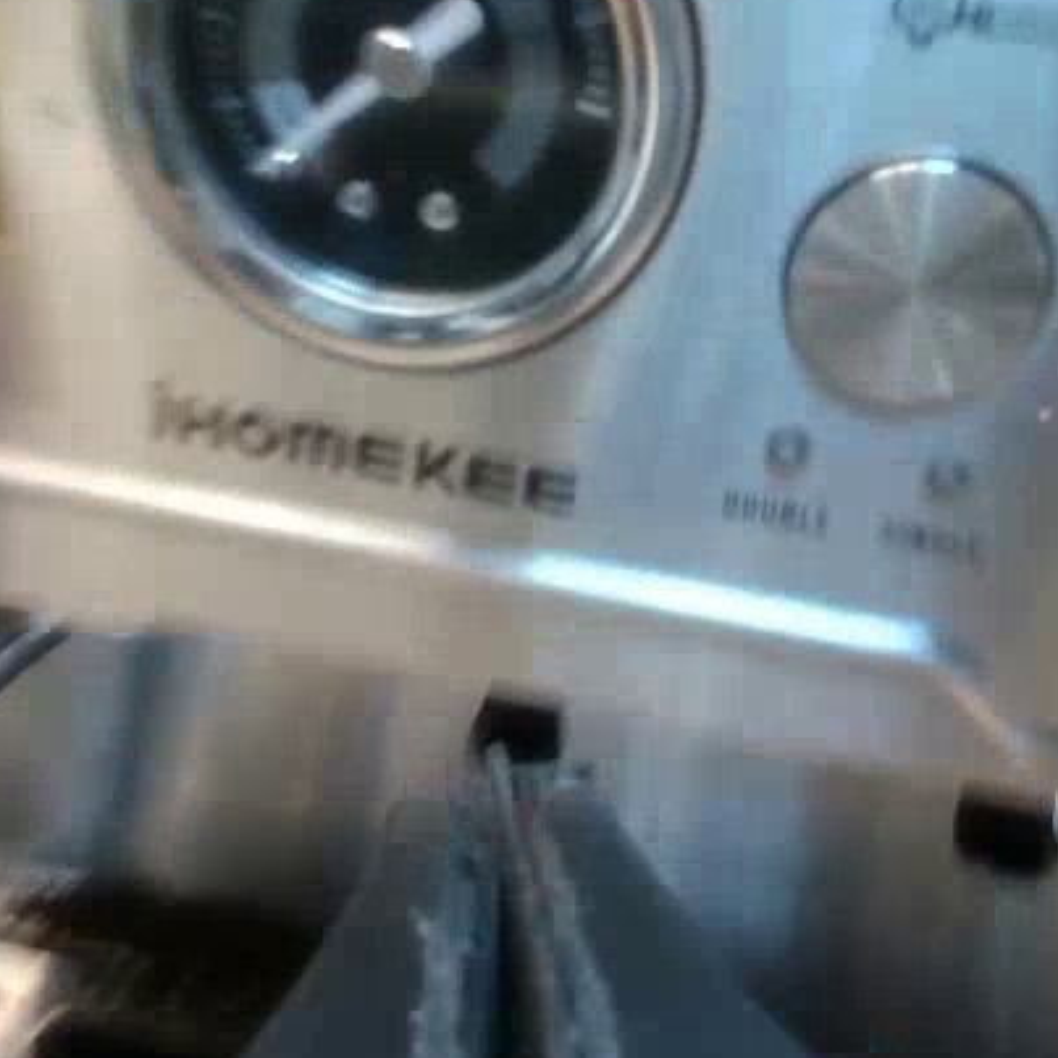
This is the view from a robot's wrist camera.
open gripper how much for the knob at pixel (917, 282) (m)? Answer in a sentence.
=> The estimated width of the knob at pixel (917, 282) is 0.022 m.
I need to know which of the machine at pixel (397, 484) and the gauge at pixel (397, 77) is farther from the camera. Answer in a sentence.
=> From the camera's viewpoint, the farther of the machine at pixel (397, 484) and the gauge at pixel (397, 77) is the machine.
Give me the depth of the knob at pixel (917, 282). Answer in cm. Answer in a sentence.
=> The knob at pixel (917, 282) is at a depth of 13.3 cm.
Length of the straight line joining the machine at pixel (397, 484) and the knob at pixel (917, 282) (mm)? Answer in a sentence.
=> As the crow flies, the machine at pixel (397, 484) to the knob at pixel (917, 282) is 51 mm.
